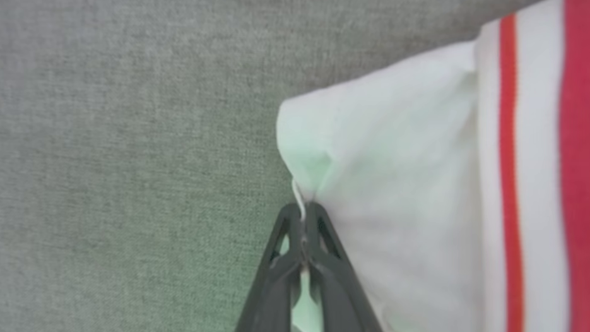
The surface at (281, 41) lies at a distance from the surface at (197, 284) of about 91 millimetres.
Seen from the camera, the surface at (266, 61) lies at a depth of 100 millimetres.
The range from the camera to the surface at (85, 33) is 104 millimetres.
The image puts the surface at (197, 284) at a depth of 114 millimetres.
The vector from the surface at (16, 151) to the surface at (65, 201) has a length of 26 millimetres.
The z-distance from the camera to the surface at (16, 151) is 113 millimetres.
